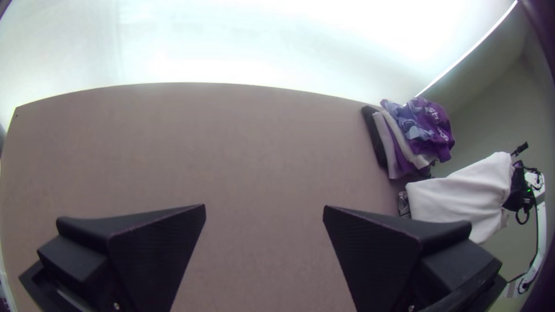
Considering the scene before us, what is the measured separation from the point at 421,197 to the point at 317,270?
1.017 ft

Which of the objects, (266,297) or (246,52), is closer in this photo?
(266,297)

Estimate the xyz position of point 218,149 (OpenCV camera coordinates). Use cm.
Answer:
(-6.8, -1.6, 30.1)

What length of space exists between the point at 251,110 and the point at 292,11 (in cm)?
25.2

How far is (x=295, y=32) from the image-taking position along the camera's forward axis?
40.3cm

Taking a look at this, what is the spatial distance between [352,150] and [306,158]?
141mm

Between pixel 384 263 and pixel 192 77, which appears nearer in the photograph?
pixel 384 263

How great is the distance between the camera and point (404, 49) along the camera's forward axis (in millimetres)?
486

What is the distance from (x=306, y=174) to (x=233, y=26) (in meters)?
0.344

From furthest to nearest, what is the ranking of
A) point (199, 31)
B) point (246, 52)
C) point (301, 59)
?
point (301, 59) > point (246, 52) > point (199, 31)

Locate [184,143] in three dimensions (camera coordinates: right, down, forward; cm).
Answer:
(-11.9, -2.5, 28.3)

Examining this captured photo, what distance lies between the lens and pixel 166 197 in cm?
24.3

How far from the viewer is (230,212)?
0.268 meters

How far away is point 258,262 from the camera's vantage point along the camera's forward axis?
252mm

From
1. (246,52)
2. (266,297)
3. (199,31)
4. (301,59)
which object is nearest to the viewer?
(266,297)

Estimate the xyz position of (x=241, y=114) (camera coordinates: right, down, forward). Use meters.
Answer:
(-0.038, -0.079, 0.345)

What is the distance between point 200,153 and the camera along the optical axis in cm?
28.7

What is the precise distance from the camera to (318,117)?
1.379ft

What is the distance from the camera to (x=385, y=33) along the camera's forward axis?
16.64 inches

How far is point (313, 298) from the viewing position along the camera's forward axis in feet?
0.831

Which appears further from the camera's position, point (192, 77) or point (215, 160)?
point (192, 77)

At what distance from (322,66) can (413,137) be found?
1.074ft

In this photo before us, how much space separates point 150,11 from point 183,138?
27.5cm
